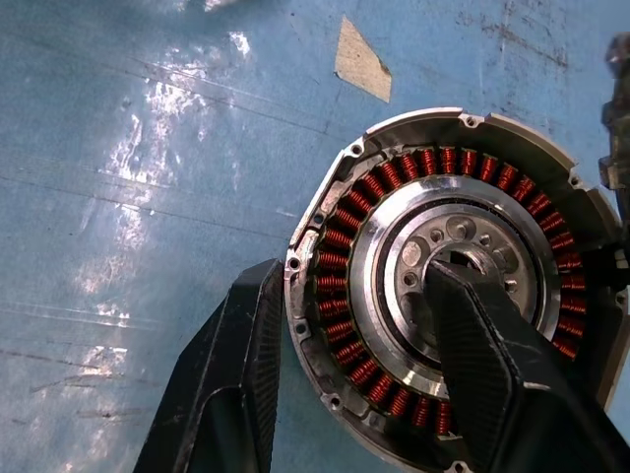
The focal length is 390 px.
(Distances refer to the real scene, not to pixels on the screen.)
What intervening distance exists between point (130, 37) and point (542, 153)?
0.418 ft

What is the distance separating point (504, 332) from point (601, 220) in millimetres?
67

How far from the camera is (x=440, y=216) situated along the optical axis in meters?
0.111

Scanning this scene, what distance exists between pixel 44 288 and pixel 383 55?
14.0 cm

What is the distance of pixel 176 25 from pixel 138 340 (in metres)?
0.098

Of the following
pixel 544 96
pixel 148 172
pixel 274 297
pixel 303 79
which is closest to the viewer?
pixel 274 297

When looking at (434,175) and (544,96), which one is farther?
(544,96)

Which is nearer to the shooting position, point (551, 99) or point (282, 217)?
point (282, 217)

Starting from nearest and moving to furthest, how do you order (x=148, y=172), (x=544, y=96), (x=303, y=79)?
1. (x=148, y=172)
2. (x=303, y=79)
3. (x=544, y=96)

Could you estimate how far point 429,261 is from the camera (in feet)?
0.357

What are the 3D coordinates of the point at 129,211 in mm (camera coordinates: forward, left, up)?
(108, 51, 8)

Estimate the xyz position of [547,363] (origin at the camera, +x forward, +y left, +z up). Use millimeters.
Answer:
(62, -37, -20)

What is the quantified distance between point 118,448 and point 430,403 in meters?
0.079

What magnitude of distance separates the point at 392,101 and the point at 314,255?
76mm

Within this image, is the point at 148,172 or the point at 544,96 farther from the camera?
the point at 544,96

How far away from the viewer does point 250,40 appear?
13.3 cm

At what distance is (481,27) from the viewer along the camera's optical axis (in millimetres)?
181

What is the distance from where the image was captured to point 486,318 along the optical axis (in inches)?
2.78

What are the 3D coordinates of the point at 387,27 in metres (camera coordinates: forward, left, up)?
(0.158, -0.031, 0.086)

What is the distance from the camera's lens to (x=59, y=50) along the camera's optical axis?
0.361ft

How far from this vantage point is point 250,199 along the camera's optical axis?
12.1 cm

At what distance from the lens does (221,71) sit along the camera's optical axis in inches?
5.01

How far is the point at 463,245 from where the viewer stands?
0.365 ft
